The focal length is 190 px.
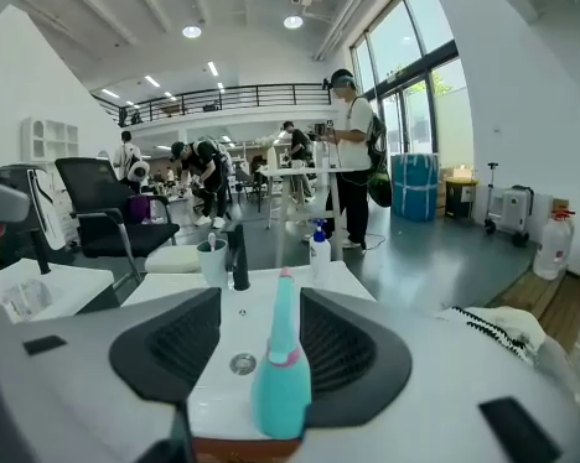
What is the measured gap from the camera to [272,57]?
14.498 ft

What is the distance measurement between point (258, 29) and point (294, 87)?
2.333m

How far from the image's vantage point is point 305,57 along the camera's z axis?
15.014 ft

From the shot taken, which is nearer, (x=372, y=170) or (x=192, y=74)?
(x=372, y=170)

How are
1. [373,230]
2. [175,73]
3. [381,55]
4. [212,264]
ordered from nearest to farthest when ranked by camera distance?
[212,264]
[373,230]
[381,55]
[175,73]

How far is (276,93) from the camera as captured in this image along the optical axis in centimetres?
495.0

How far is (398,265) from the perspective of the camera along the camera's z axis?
1.470 m

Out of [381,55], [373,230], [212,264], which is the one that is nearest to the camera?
[212,264]

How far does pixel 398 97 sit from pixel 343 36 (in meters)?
2.619

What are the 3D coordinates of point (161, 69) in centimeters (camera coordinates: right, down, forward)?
(-415.6, -530.7, 387.6)

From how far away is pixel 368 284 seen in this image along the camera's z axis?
128.5 cm

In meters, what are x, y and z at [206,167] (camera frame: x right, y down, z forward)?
(-1.078, -0.815, 2.166)

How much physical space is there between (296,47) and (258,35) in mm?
1327

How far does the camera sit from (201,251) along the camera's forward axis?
1.348 ft

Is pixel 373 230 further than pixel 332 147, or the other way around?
pixel 373 230

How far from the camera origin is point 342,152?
140.9 cm

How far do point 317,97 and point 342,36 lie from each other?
2.030m

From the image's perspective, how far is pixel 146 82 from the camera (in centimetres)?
425.1

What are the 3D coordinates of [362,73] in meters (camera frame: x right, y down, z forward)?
(2.156, -4.159, 3.938)

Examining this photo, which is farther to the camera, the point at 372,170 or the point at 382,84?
the point at 382,84

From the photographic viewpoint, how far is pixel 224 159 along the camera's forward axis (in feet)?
7.911

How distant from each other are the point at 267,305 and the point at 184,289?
0.741 feet

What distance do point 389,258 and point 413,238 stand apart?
575mm
